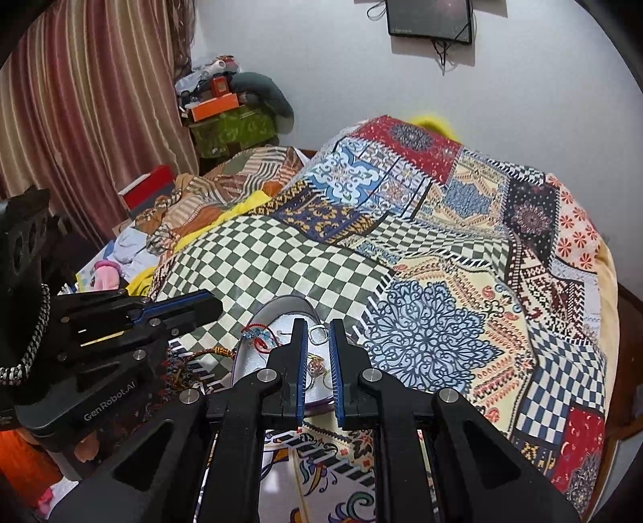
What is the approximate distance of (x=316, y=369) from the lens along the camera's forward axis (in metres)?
0.17

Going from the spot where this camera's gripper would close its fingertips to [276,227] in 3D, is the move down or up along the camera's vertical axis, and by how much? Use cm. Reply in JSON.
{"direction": "up", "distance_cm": 8.4}

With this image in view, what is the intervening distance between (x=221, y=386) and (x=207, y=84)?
5.208 feet

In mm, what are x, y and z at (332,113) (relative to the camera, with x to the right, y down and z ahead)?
(119, -915, 1290)

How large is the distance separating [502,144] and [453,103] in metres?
0.32

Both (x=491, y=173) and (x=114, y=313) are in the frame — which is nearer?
(x=114, y=313)

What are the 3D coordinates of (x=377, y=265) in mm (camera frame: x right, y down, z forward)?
(68, 0, 257)

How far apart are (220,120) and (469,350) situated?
1526mm

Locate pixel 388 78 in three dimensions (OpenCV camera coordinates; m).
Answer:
(0.387, -0.961, 0.961)

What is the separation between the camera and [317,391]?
160 mm

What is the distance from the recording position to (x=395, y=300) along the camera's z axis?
0.22m

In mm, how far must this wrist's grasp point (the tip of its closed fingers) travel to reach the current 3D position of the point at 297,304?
84

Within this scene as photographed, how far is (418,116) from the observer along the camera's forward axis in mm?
1032

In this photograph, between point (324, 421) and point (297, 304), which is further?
point (297, 304)

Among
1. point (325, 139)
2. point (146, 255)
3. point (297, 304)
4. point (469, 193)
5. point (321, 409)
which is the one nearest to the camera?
point (321, 409)

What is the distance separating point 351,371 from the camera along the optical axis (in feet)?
0.27

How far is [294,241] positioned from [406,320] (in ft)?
0.50

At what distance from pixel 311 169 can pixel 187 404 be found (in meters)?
0.42

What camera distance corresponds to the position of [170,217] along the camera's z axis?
73.0 cm

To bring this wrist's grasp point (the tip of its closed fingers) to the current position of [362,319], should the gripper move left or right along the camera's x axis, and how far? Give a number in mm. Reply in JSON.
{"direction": "right", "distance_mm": 43}

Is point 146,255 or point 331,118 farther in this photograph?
point 331,118

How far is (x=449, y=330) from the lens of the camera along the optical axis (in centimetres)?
19.3

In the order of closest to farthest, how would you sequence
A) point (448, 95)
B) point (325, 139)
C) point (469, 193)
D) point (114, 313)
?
point (114, 313)
point (469, 193)
point (448, 95)
point (325, 139)

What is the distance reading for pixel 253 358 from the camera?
187 millimetres

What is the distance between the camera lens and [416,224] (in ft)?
1.22

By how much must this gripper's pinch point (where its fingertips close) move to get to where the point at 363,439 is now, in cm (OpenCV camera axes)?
(3.2, 7.8, 0.4)

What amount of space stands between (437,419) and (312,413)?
0.13 meters
